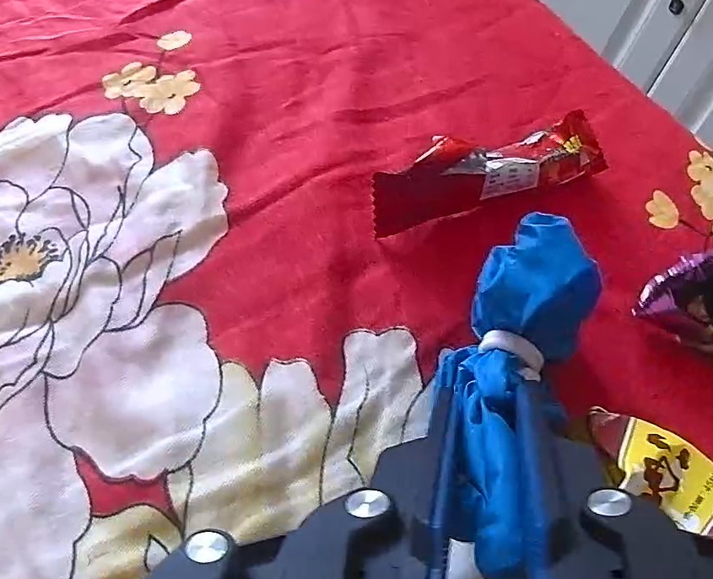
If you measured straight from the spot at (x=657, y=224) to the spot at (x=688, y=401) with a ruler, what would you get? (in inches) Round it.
3

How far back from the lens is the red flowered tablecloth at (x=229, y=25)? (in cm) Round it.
23

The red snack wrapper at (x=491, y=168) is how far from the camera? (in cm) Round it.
17

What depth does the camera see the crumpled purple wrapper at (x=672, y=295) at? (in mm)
156

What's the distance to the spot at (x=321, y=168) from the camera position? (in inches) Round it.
7

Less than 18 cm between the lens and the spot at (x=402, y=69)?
No.

